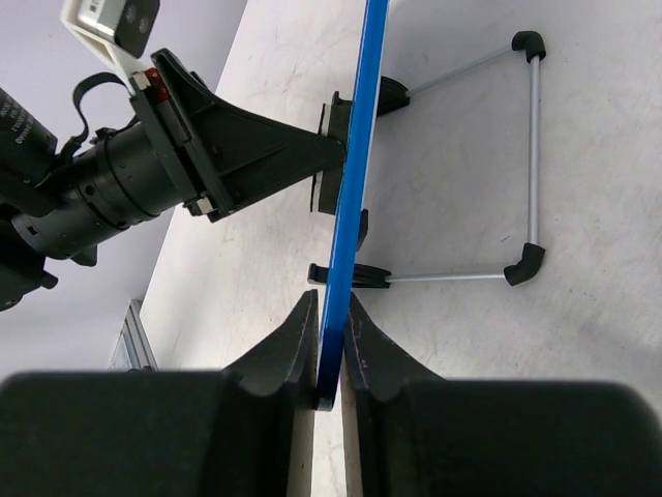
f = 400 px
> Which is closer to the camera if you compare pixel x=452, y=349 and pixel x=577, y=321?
Pixel x=577, y=321 sits closer.
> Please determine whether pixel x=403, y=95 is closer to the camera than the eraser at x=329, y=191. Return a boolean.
False
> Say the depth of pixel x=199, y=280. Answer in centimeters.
Around 57.3 centimeters.
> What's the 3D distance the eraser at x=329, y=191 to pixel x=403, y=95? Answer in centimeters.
About 11.3 centimeters, straight-line.
